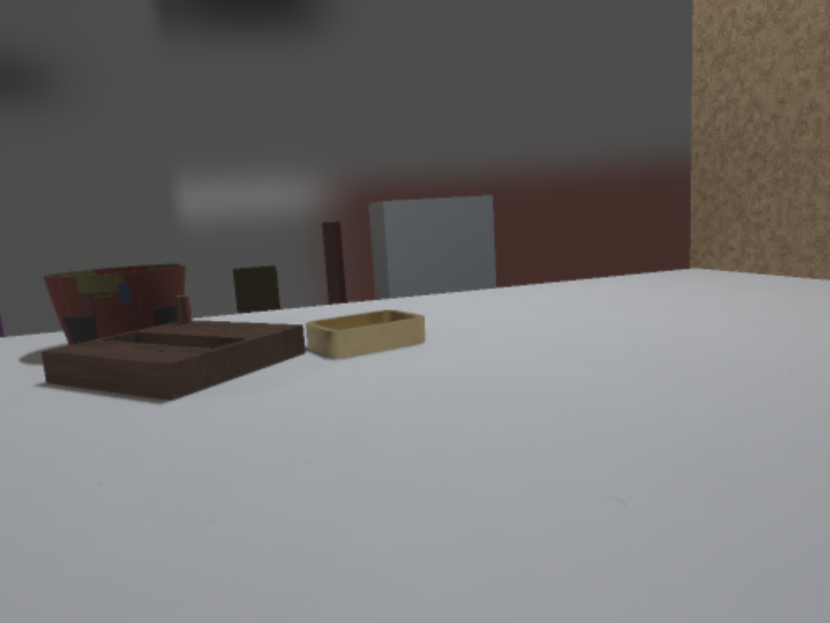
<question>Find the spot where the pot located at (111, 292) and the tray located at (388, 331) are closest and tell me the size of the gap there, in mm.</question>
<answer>147 millimeters</answer>
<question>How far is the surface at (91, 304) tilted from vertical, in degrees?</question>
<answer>10°</answer>
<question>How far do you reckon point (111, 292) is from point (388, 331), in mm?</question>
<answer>255 millimeters</answer>
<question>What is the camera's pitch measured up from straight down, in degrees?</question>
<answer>81°</answer>
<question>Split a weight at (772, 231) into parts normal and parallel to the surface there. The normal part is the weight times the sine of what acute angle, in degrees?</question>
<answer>0°</answer>
